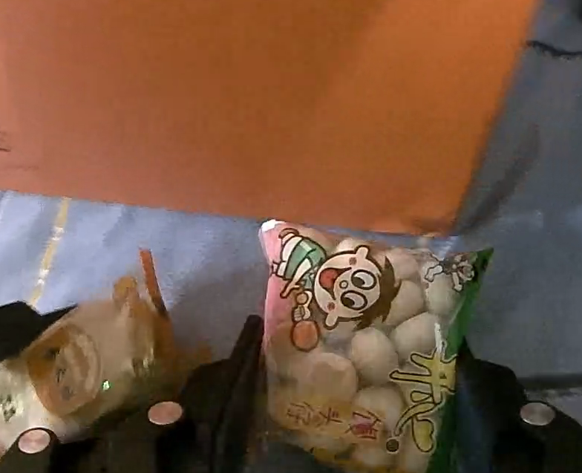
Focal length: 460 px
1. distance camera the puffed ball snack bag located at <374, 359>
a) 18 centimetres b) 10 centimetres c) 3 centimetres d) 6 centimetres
b
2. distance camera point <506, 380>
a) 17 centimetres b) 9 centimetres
b
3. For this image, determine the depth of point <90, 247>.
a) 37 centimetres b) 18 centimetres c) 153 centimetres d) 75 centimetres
b
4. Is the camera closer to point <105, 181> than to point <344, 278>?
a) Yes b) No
b
